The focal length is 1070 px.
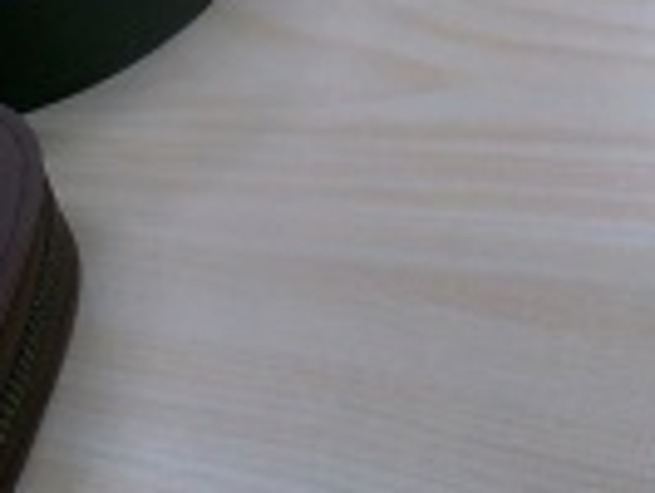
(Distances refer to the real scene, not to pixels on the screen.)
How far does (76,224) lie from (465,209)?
77mm

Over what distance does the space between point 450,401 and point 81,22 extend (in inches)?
4.56

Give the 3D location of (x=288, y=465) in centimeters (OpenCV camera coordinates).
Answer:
(-0.7, 3.6, 17.6)

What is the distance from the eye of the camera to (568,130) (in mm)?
218

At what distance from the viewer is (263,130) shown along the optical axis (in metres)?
0.228

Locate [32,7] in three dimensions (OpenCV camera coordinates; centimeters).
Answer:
(-6.1, -4.9, 22.3)

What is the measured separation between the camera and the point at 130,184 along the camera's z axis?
22.2cm

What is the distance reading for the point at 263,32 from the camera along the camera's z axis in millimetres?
249

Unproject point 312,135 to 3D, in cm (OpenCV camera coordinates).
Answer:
(-0.4, -2.2, 22.5)

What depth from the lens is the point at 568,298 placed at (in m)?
0.192

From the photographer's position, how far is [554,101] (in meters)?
0.224

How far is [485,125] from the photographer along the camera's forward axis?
0.727ft

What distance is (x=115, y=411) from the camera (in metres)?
0.186

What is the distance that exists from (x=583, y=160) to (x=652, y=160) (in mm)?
12

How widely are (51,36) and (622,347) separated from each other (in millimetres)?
133

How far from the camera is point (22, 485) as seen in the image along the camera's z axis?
17.8cm
